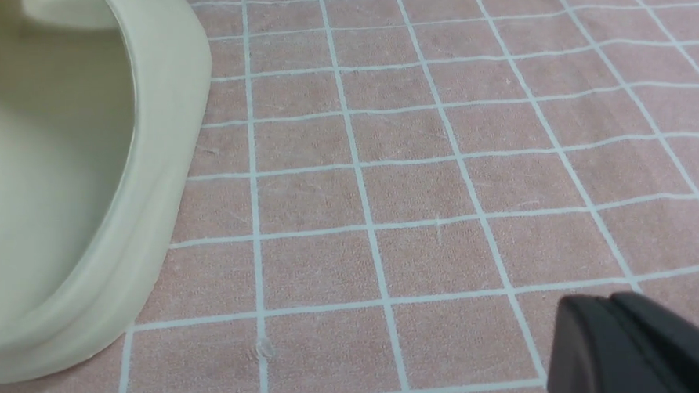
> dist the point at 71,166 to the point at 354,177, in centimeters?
roughly 13.0 cm
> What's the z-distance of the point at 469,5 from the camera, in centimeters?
roughly 44.7 cm
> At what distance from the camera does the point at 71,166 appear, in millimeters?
roughly 316 mm
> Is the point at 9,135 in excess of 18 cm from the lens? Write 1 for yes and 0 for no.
1
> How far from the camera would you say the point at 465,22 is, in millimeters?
roughly 433 mm
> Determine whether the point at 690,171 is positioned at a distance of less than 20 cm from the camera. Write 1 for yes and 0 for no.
0
